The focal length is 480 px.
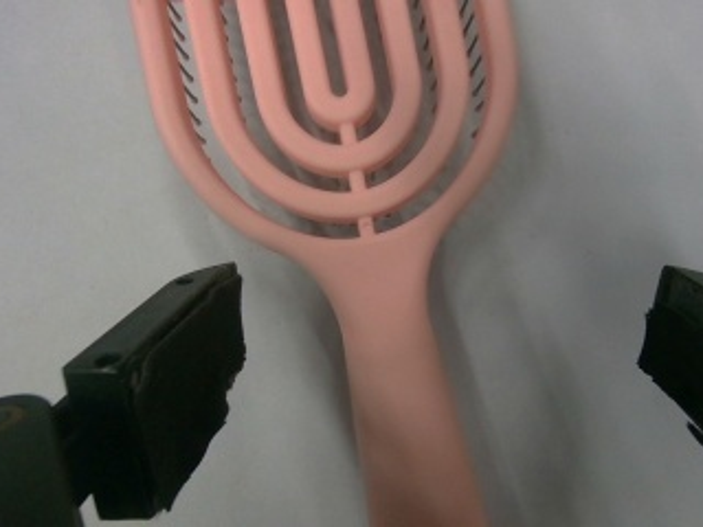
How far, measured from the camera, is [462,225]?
12.6 centimetres

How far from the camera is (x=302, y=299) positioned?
5.02 inches

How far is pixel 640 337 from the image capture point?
0.406 ft

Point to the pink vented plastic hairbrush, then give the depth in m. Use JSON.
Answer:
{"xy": [354, 185], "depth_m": 0.099}

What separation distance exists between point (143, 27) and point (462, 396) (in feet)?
0.36

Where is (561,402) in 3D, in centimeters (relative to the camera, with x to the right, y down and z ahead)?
(5.7, 3.8, 12.4)

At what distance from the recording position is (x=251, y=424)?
5.01 inches

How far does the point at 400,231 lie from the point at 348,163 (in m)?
0.02

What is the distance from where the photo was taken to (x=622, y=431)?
0.12 meters

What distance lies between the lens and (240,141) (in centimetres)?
9.7

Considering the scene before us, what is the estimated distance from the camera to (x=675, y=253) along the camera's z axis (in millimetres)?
124

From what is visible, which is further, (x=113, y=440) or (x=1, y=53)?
(x=1, y=53)

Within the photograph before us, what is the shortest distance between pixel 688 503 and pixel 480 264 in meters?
0.09

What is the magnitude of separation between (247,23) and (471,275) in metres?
0.08

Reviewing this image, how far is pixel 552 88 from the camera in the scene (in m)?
0.13

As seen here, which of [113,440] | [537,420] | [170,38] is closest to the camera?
[113,440]

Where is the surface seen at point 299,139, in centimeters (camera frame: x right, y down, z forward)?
(-1.0, -2.5, 9.7)

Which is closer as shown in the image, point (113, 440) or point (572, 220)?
point (113, 440)
